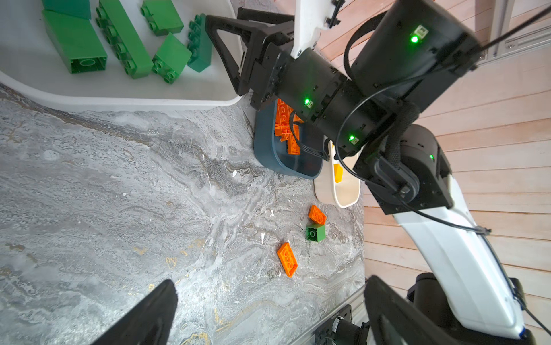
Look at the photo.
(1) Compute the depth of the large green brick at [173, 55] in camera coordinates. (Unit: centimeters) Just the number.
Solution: 24.5
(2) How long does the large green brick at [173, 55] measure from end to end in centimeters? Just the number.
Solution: 4.8
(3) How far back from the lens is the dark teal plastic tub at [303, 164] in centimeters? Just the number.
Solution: 45.2
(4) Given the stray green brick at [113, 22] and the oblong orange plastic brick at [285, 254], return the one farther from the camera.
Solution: oblong orange plastic brick
